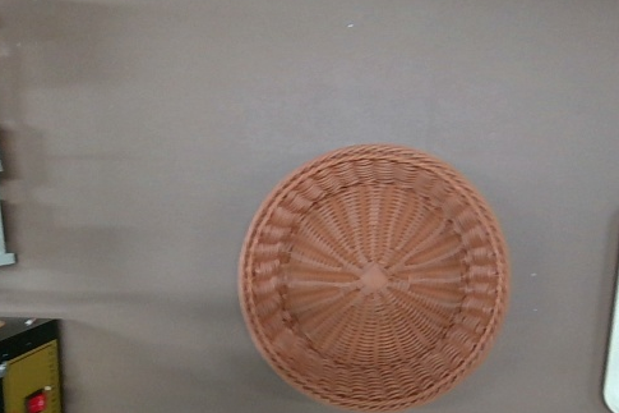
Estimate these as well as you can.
From this photo, how wide is the basket? Tell me briefly. The real-world width of the basket is close to 291 mm.
Depth estimate for the basket, please. Tell me briefly. Measured from the camera, the basket is 581 mm away.
